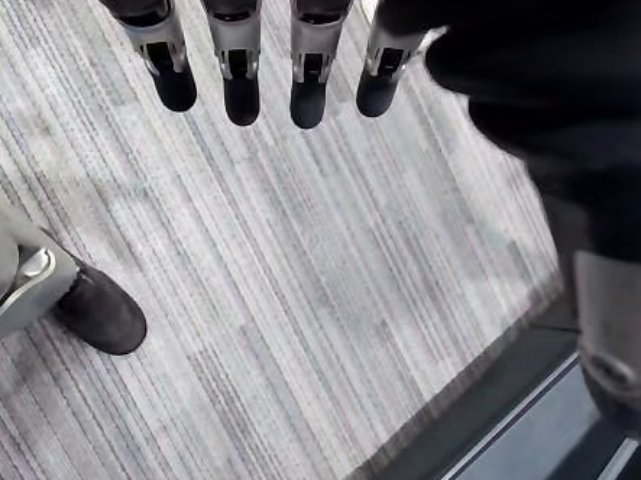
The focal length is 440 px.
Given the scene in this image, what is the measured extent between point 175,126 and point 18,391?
0.334m

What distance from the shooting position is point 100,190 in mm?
485

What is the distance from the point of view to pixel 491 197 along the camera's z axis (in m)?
0.743

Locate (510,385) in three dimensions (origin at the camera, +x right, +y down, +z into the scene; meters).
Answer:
(0.254, 0.195, 0.622)

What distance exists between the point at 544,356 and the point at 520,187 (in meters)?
0.286

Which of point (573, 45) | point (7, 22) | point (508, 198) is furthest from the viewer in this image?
point (508, 198)

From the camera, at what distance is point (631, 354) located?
90 millimetres

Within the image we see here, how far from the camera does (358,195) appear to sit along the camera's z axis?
630 millimetres

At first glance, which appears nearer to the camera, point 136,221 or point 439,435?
point 136,221

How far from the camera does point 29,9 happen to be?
463 mm

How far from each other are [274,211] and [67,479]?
0.371 metres

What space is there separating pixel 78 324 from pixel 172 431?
164 mm

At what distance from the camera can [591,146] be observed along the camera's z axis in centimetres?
6.5

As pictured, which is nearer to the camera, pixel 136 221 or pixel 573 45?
pixel 573 45

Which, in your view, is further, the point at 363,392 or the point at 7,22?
the point at 363,392

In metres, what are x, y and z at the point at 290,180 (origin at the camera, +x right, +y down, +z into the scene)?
(-0.041, -0.082, 0.587)

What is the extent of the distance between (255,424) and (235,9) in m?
0.515

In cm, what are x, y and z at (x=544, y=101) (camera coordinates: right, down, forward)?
(3.2, -2.0, 6.4)

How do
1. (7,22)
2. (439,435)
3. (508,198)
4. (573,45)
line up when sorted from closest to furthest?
(573,45)
(7,22)
(439,435)
(508,198)

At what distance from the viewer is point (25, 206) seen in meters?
0.452

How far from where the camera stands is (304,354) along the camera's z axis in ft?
1.893

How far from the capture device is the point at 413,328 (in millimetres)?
653

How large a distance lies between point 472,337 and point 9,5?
0.746 m
